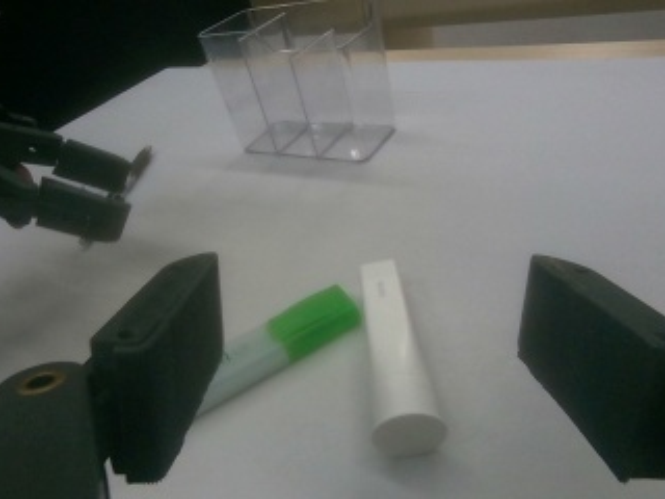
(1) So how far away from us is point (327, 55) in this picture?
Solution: Approx. 29.3 centimeters
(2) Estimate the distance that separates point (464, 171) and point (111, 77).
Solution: Approx. 131.5 centimeters
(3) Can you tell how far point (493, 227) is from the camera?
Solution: Approx. 25.4 centimeters
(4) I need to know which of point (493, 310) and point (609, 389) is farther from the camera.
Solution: Point (493, 310)
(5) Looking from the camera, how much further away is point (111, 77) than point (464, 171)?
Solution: Approx. 99.7 centimeters
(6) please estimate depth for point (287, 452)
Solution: Approx. 18.0 centimeters
